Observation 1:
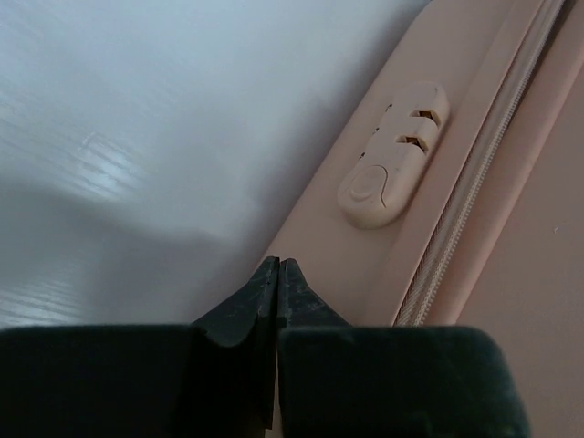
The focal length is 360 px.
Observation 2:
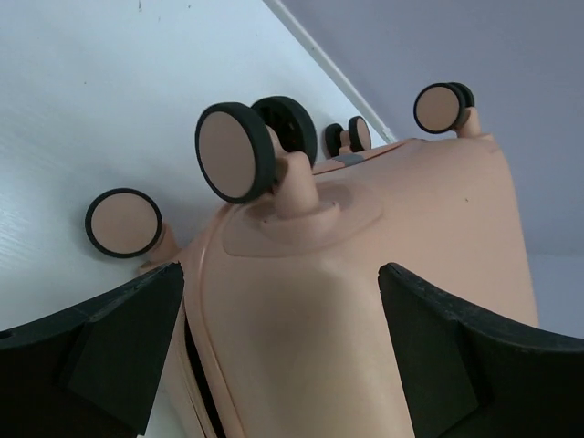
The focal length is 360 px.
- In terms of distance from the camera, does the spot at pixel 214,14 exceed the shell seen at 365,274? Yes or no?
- Yes
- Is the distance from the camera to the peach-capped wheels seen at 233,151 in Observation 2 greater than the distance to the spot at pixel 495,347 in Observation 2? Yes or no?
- Yes
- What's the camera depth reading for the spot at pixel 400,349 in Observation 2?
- Roughly 12.0 cm.
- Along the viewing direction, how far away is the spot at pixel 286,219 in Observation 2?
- Looks like 19.2 cm.
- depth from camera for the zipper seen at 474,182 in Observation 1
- Roughly 13.2 cm.
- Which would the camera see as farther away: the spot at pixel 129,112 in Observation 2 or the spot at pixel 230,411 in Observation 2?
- Probably the spot at pixel 129,112 in Observation 2.
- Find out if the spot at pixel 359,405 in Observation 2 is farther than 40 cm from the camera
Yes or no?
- No
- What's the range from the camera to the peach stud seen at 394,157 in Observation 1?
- Roughly 15.3 cm.
